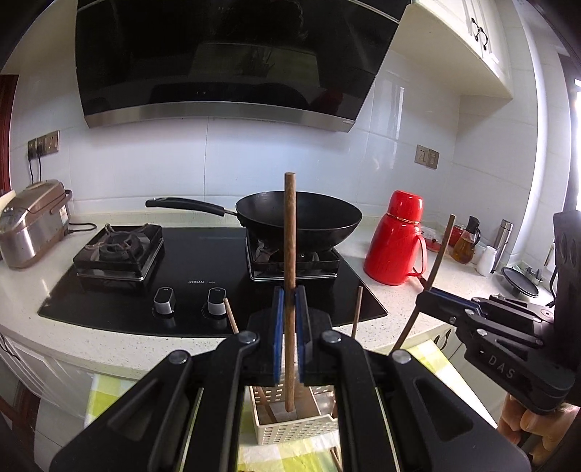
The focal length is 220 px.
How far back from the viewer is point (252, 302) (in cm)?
43.3

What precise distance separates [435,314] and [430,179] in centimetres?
108.4

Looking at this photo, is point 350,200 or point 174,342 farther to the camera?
point 350,200

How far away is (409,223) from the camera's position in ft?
1.626

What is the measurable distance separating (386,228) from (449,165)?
0.850m

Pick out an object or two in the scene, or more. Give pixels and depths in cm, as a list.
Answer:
- white basket (290, 428): 20.2 cm

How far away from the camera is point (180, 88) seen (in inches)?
18.25

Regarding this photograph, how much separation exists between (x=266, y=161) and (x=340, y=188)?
0.316 meters

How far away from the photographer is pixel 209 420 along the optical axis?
0.041 m

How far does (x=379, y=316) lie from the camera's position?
428mm

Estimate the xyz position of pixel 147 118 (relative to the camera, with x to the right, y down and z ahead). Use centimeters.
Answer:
(-43.8, -37.1, 51.7)

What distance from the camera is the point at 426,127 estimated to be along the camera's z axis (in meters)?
0.829

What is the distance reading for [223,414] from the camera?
4.4 centimetres

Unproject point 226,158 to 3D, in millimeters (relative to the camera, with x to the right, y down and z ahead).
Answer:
(-217, -277, 711)

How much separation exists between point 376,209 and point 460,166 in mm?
591

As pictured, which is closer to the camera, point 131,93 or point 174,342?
point 174,342

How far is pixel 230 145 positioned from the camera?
0.695 metres

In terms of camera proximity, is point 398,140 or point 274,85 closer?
point 274,85
